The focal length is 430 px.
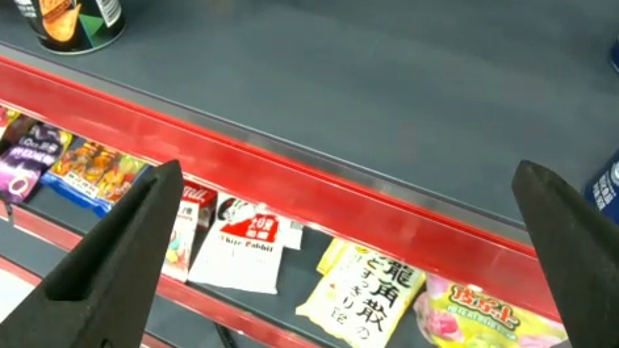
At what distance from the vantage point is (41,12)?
0.287 metres

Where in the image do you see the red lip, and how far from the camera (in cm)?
[314, 184], 26.4 cm

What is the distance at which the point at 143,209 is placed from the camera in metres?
0.100

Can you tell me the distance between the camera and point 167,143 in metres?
0.298

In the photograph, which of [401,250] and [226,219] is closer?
[401,250]

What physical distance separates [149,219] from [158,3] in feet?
1.056

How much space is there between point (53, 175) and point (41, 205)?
5.6 cm

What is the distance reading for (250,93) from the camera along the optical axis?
29.7 cm

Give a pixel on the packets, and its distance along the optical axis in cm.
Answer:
[249,243], 65.5 cm

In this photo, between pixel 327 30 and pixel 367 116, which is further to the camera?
pixel 327 30

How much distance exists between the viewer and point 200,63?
31.7 centimetres

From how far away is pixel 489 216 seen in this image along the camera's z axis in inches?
9.28

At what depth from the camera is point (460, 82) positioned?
307 mm

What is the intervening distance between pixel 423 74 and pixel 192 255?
48.9 centimetres

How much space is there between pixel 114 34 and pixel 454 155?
259 millimetres

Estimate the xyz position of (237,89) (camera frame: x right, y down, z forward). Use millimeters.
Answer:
(-50, -57, 300)

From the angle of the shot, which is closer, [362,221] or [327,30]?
[362,221]

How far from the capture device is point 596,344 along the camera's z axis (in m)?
0.086

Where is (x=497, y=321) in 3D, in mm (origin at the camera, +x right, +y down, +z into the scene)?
(220, 173, 498)
